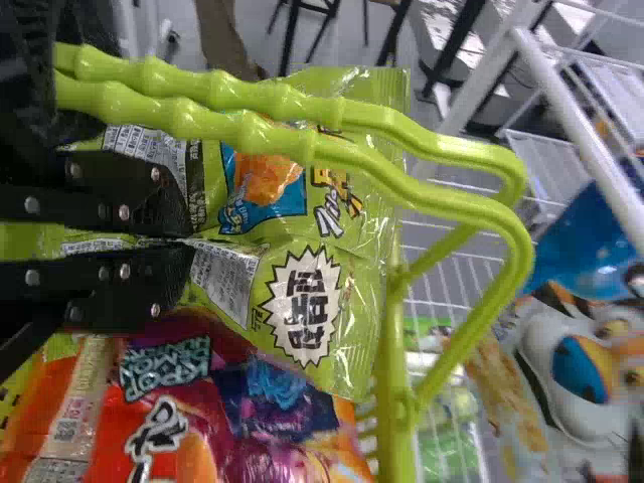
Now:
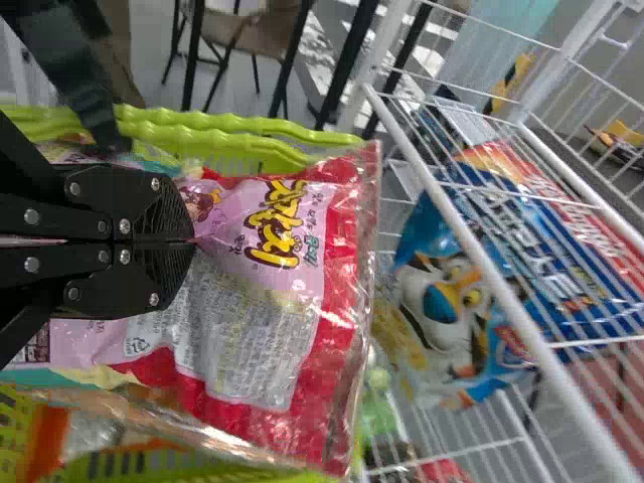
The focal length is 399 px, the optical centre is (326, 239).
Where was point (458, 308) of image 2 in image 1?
[614, 385]
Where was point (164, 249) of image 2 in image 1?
on the gripper
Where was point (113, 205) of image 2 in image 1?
on the gripper
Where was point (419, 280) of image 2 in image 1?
[551, 324]
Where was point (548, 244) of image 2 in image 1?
out of view
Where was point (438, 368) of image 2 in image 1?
[563, 459]
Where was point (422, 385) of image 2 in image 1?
[534, 472]
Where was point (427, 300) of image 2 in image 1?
[561, 358]
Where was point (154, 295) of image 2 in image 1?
on the gripper
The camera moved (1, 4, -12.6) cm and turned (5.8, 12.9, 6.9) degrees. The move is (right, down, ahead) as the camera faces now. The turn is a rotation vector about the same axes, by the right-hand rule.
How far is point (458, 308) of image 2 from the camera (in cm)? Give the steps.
In image 1: (614, 385)
Lens distortion: small
Without the rotation = (614, 385) rotated by (-5.8, -12.9, -6.9) degrees = (518, 383)
Parallax in y = 383 - 308 = 75 px
Pixels from centre = 383 - 239 = 144 px
Depth = (focal length * move down - pixels from centre * move ahead) / parallax = (399 * 4 - 144 * (-12.6)) / 75 = (1596 - (-1814.4)) / 75 = 3410.4 / 75 = 45.5 cm
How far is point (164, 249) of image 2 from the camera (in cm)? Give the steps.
In image 1: it moves with the camera, so can't triangulate
Depth by eye ≈ 15.6 cm
